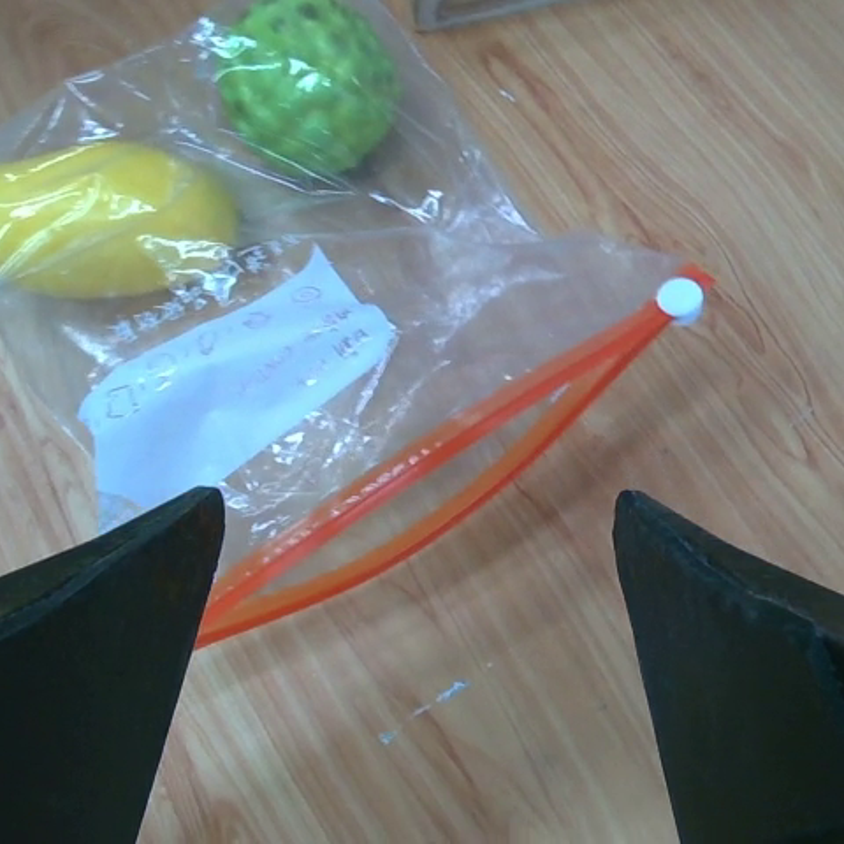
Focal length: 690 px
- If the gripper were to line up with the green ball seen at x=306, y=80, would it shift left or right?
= left
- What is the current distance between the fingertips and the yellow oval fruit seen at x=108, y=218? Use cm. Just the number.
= 20.5
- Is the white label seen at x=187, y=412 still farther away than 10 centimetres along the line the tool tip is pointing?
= no
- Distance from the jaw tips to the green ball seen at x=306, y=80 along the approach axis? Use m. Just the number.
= 0.197
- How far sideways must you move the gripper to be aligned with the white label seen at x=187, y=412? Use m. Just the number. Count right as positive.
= -0.076
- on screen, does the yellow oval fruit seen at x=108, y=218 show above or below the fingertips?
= above
